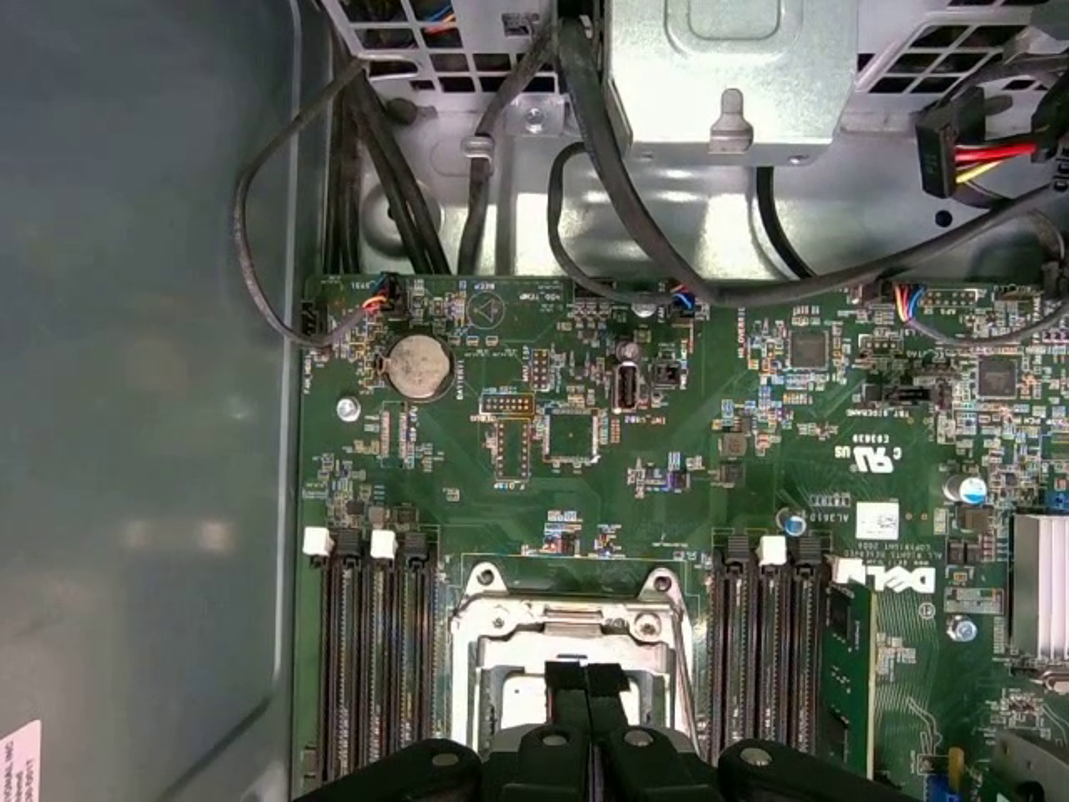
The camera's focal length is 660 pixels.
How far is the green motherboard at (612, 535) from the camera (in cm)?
20.3
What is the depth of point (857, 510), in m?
0.206
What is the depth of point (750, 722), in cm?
20.5
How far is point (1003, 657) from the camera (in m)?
0.202
